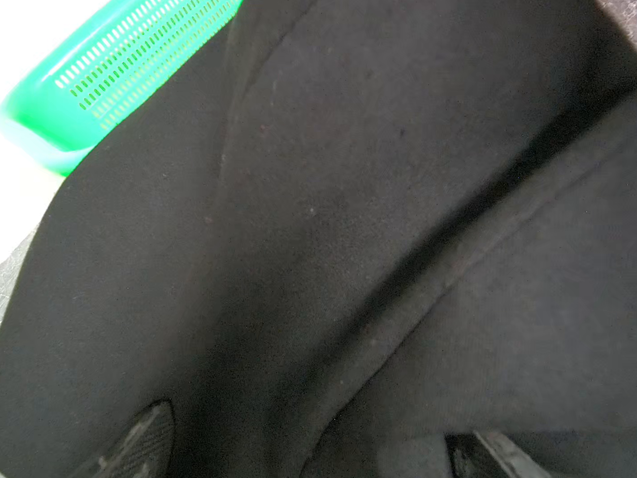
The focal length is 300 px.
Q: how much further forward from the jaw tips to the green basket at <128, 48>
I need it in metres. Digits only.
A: 0.344
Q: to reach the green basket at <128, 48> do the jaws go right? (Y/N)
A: N
